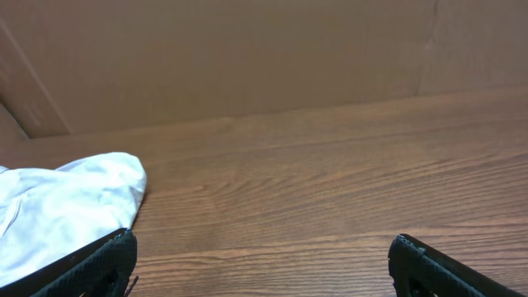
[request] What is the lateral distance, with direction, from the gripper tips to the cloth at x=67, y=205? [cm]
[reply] left by 23.1 centimetres
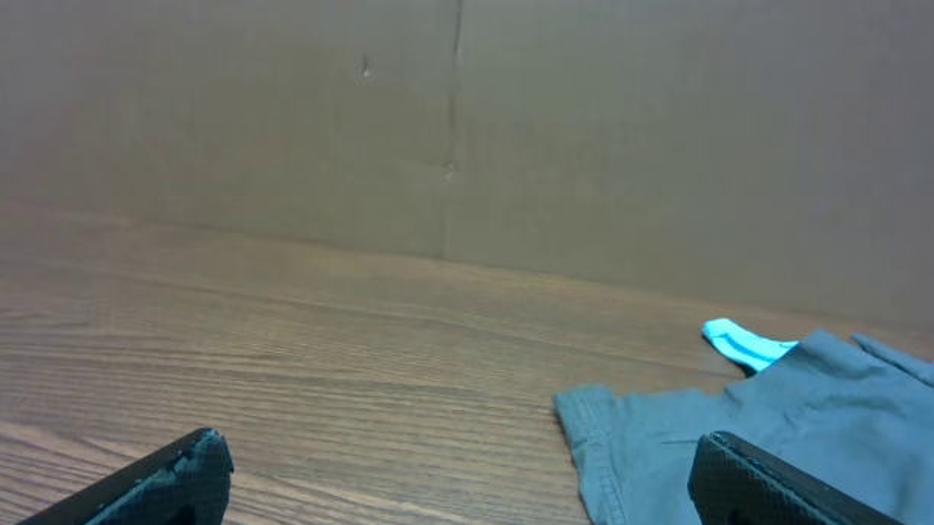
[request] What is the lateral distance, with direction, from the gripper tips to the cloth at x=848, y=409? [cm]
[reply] right by 28.6 centimetres
